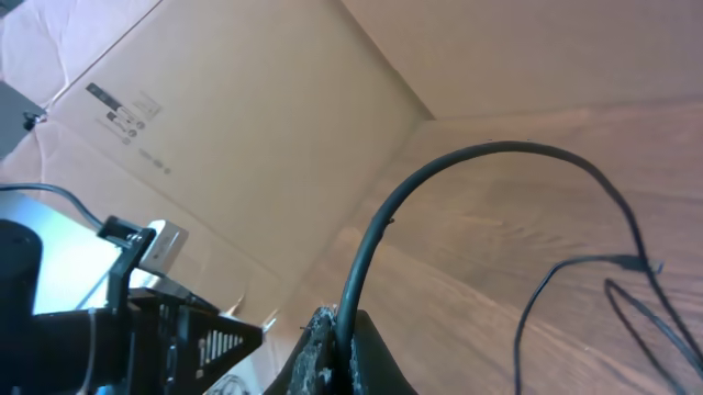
Give me the range from the camera to the point at (575, 236). [metres] Answer in JSON.
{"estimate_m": 0.480}
Do you think the point at (421, 132) or the point at (656, 23) is closer to the camera? Answer in JSON.
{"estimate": "point at (656, 23)"}
Does the point at (49, 128) fall at a range of less than 2 meters from the camera? Answer in JSON.
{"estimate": true}
Say how far the point at (191, 203) is from the point at (363, 351). [metres] Answer in JSON.
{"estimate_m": 0.859}
Which of the point at (363, 351) or the point at (489, 168) is the shorter distance from the camera? Answer in JSON.
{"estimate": "point at (363, 351)"}
please estimate depth for the point at (191, 203)
[metres] Answer in JSON.
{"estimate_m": 0.842}
